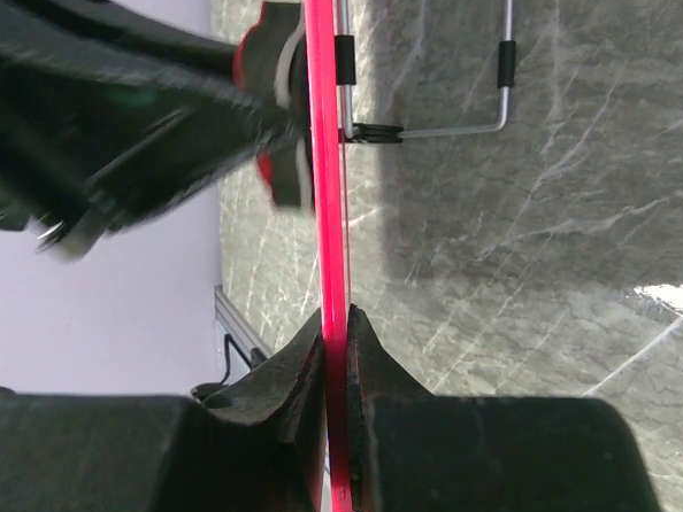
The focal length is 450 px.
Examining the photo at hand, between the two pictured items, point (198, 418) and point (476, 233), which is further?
point (476, 233)

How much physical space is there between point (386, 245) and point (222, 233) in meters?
0.467

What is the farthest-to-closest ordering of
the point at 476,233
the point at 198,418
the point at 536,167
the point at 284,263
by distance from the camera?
the point at 284,263, the point at 476,233, the point at 536,167, the point at 198,418

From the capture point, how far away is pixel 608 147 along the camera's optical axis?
0.235 m

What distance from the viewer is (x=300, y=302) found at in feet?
1.915

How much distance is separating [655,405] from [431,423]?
0.885ft

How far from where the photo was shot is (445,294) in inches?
14.09

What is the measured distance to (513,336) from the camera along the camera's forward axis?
308mm

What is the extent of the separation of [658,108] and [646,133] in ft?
0.041

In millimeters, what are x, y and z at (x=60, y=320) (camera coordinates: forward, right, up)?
(762, -468, -108)

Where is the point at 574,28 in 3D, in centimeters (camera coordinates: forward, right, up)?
(23.9, 12.6, 12.4)

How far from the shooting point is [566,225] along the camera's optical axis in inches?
10.32

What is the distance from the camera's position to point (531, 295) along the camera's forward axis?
0.291 metres

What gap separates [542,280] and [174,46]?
9.47 inches

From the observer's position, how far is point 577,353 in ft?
0.883

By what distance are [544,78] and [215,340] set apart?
0.828 meters

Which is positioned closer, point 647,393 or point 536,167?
point 647,393

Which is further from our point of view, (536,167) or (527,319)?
(527,319)

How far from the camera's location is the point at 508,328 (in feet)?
1.021

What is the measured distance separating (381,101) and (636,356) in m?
0.268

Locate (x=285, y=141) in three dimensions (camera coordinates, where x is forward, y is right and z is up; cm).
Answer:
(15.3, -1.9, 3.8)

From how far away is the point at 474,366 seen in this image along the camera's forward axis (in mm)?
345

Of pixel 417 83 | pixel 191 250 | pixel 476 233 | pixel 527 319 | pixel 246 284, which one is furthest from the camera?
pixel 191 250
